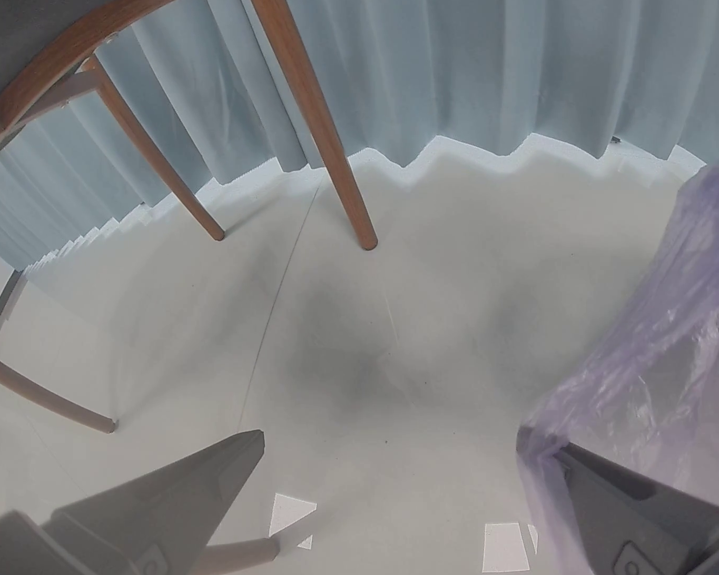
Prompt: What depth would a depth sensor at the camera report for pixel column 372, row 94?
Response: 423 mm

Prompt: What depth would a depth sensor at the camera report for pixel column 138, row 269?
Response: 594 mm

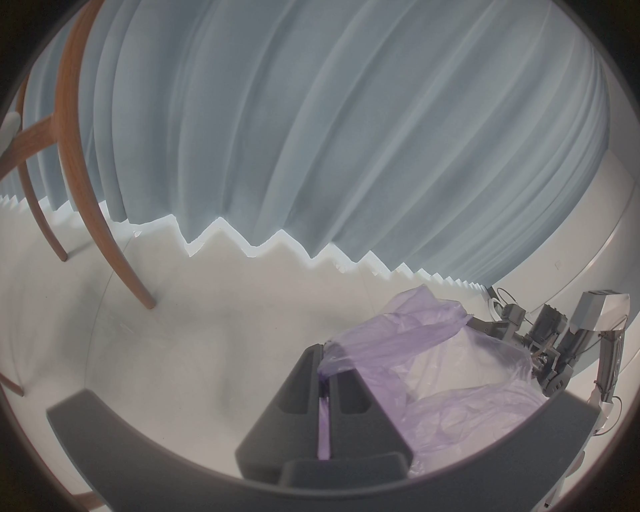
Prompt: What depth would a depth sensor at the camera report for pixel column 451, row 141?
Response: 319 mm

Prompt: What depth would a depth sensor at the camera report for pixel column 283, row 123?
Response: 276 mm

